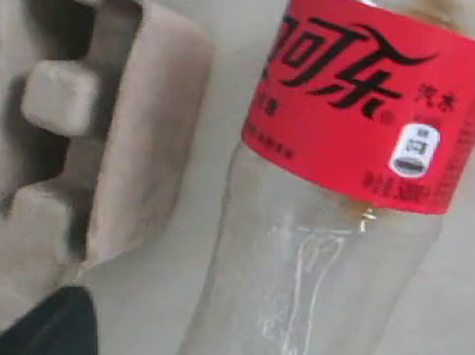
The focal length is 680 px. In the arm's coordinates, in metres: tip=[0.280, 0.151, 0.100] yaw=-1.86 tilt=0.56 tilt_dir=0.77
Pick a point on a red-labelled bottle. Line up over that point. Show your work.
Red-labelled bottle: at (335, 192)
Where the gripper would land: (449, 229)
Offset right in the picture ≈ -0.014 m
Offset up in the picture ≈ 0.018 m
Picture right, in the arm's axes = (cos(yaw), sin(yaw)) = (cos(-1.86), sin(-1.86)) = (-0.285, -0.958)
Picture up, in the arm's axes = (-sin(yaw), cos(yaw)) = (0.958, -0.285)
Move = offset right × picture right + offset up × picture up = -0.014 × (-0.285, -0.958) + 0.018 × (0.958, -0.285) = (0.021, 0.008) m
Goal = tip + move = (0.280, 0.151) + (0.021, 0.008) = (0.301, 0.159) m
Length of the move = √(0.021² + 0.008²) = 0.022 m
Lined up to begin with (within 0.02 m)? 0.022 ≥ 0.02, so no
